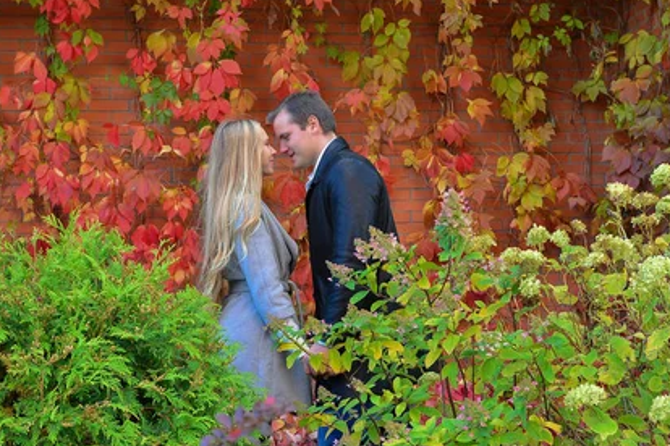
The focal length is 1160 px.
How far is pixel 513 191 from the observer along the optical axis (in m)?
6.91

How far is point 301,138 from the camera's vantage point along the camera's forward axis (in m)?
4.35

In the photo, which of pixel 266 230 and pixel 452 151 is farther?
pixel 452 151

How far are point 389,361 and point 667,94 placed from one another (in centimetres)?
423

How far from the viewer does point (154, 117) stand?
6629 millimetres

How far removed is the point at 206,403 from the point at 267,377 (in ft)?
3.65

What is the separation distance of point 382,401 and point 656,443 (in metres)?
0.64

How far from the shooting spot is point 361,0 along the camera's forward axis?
701 centimetres

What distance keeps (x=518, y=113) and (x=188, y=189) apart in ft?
6.69

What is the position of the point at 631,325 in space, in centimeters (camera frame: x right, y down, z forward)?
(90, 31, 354)

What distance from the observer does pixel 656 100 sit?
6573mm

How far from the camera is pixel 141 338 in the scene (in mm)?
2874

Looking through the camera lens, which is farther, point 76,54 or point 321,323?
point 76,54

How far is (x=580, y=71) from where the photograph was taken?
285 inches

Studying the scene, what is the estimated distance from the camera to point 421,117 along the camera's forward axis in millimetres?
7041

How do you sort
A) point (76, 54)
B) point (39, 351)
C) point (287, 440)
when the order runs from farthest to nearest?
point (76, 54) → point (287, 440) → point (39, 351)

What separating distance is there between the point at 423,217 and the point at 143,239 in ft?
5.48

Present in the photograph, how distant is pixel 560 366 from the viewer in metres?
2.74

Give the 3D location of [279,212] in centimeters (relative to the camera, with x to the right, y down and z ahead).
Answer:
(-33, -6, 679)

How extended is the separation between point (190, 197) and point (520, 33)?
2254mm

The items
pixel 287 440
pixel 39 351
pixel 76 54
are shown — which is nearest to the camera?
pixel 39 351

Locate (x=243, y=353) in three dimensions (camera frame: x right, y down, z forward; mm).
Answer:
(-320, 457, 4089)

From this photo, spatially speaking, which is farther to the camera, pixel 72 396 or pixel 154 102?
pixel 154 102
